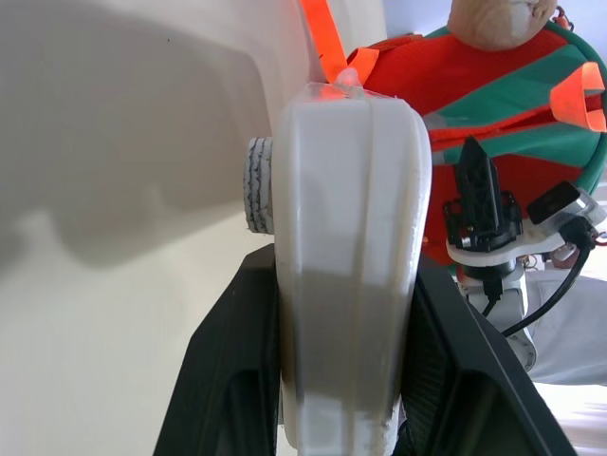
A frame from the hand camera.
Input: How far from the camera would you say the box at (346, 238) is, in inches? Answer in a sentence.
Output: The box at (346, 238) appears at a camera distance of 2.5 in.
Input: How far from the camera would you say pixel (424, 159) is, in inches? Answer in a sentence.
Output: Pixel (424, 159) appears at a camera distance of 2.4 in.
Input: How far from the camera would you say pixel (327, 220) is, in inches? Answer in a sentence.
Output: Pixel (327, 220) appears at a camera distance of 2.5 in.
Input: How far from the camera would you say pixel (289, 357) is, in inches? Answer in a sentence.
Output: Pixel (289, 357) appears at a camera distance of 2.8 in.
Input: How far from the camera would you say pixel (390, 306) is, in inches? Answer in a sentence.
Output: Pixel (390, 306) appears at a camera distance of 2.6 in.
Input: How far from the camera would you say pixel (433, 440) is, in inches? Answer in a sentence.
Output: Pixel (433, 440) appears at a camera distance of 2.4 in.
